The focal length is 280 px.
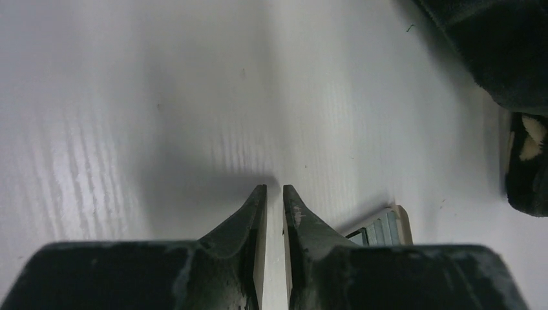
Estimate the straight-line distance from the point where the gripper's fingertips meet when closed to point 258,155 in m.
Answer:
0.021

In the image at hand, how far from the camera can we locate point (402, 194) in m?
0.199

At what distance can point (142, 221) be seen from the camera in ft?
0.423

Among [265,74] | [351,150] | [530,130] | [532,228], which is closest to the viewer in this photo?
[265,74]

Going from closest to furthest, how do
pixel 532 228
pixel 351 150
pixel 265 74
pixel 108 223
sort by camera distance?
1. pixel 108 223
2. pixel 265 74
3. pixel 351 150
4. pixel 532 228

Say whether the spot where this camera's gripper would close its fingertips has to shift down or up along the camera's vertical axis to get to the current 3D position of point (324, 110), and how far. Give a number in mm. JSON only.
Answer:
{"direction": "up", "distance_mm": 45}

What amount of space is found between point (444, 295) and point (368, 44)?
0.171 m

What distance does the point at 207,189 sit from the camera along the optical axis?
140mm

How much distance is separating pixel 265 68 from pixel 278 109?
2.2 cm

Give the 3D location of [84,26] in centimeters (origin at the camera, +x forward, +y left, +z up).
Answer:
(11.2, 7.9, 5.3)

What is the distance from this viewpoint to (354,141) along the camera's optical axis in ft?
0.578

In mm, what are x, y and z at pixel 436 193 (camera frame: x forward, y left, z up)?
(215, -123, -29)

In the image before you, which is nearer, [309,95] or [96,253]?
[96,253]

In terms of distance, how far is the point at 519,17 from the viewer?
14.7 centimetres

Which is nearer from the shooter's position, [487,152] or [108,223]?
[108,223]

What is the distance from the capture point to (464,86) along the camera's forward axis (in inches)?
8.55

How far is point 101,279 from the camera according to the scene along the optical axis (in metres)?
0.031

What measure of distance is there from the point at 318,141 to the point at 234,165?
52mm

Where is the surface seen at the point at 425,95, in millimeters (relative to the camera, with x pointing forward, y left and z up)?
(199, -106, 44)

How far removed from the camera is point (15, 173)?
108 millimetres

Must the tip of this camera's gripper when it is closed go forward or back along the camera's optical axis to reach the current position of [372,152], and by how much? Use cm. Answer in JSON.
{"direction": "forward", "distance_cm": 3.4}

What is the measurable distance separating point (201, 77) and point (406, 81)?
138 millimetres

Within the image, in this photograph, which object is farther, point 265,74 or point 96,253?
point 265,74

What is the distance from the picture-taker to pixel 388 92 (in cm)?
18.4

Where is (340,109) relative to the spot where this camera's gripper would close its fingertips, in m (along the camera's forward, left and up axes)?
(0.020, -0.039, 0.047)

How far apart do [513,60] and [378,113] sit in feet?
0.252

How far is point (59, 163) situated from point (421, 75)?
0.708 feet
